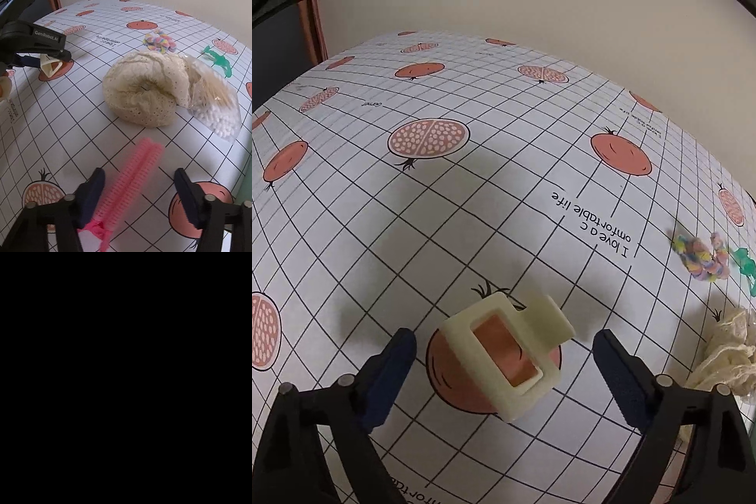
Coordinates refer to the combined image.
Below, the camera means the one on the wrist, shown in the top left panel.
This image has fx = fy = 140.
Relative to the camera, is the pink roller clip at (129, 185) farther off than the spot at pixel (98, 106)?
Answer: No
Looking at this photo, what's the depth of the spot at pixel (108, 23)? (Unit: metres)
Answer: 0.285 metres
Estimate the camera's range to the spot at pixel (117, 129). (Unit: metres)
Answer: 0.146 metres
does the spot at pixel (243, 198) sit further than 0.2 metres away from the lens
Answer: No
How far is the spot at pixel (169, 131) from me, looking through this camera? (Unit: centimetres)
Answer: 14.0 centimetres
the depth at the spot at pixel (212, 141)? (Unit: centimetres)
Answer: 13.0 centimetres
